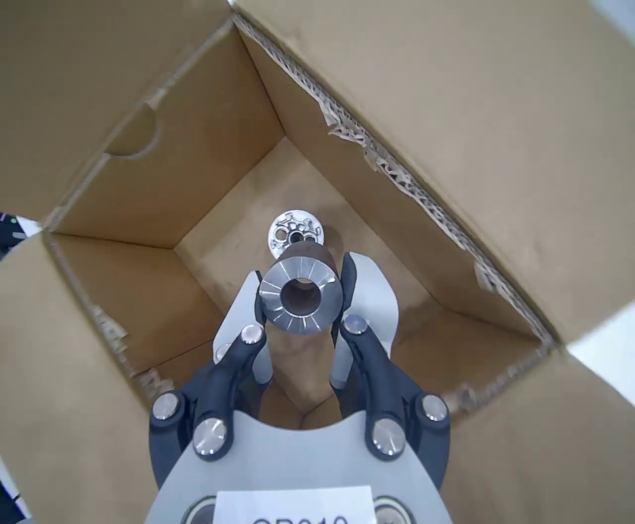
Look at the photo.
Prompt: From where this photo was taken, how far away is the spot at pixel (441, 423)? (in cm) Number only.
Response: 6.6

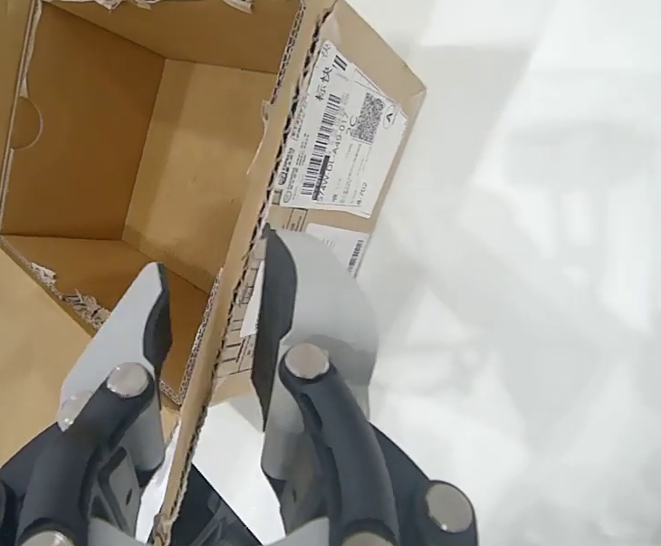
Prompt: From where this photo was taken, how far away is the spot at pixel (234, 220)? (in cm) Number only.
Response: 41.4

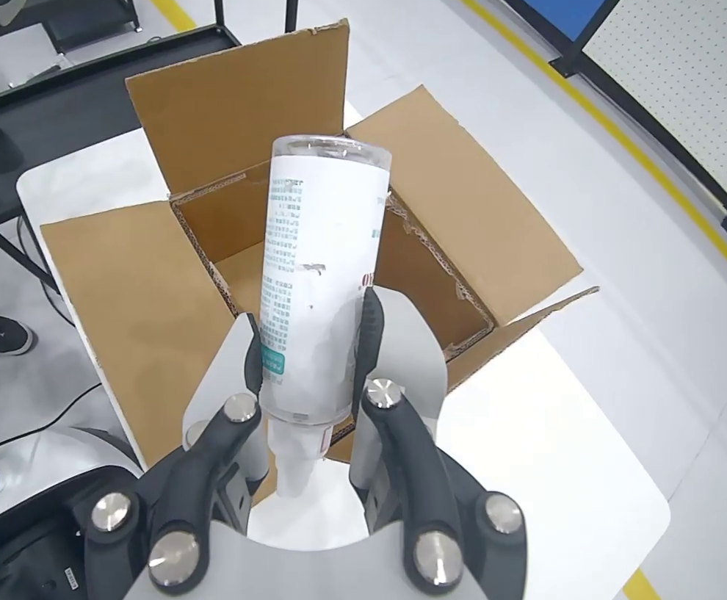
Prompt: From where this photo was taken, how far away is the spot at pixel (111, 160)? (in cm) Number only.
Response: 53.3

